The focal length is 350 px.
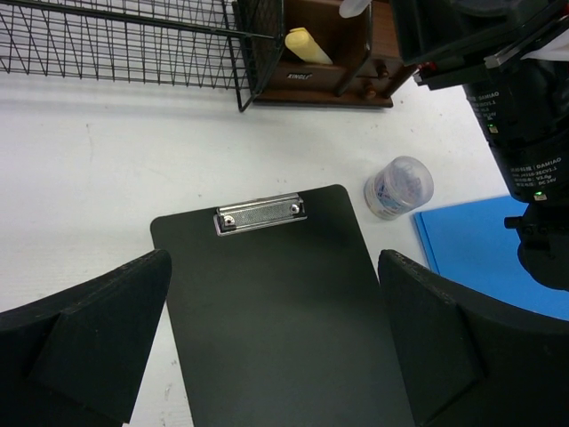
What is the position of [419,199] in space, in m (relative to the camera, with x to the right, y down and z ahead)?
(0.144, -0.020, 0.378)

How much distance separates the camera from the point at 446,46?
21.3cm

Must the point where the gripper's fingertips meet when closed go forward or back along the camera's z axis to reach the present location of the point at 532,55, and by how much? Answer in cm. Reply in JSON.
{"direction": "forward", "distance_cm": 3.5}

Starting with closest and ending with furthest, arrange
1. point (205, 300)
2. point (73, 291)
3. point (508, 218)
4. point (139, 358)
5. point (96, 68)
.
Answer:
point (73, 291), point (139, 358), point (508, 218), point (205, 300), point (96, 68)

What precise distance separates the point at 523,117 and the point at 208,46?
326mm

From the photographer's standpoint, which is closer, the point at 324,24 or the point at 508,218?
the point at 508,218

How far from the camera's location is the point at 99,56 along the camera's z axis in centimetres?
35.5

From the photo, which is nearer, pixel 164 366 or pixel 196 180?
pixel 164 366

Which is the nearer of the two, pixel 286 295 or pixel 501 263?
pixel 286 295

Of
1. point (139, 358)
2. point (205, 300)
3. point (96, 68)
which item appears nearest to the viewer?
point (139, 358)

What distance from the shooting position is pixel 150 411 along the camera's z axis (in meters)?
0.273

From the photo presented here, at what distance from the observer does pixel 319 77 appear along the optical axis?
0.396 m

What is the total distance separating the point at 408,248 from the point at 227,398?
0.844ft

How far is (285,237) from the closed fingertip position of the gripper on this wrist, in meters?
0.211

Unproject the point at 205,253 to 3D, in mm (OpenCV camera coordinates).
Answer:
(-76, 34, 327)

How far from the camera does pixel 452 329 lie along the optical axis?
84 millimetres

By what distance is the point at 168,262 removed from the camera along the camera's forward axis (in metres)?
0.150

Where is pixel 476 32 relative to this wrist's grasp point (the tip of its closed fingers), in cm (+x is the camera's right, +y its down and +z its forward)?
(11.1, -11.8, 3.9)

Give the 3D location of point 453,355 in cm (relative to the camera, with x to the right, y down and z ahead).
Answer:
(4.0, 3.3, 8.3)

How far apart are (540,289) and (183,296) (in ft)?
1.492

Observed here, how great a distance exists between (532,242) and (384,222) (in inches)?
6.84

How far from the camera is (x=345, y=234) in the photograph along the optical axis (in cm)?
38.7

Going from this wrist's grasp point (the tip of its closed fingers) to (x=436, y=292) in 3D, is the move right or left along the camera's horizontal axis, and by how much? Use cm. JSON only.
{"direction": "right", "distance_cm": 4.7}

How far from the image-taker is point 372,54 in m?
0.373

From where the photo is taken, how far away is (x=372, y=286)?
0.378 meters

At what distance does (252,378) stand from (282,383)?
0.029 metres

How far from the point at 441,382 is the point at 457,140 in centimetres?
49.3
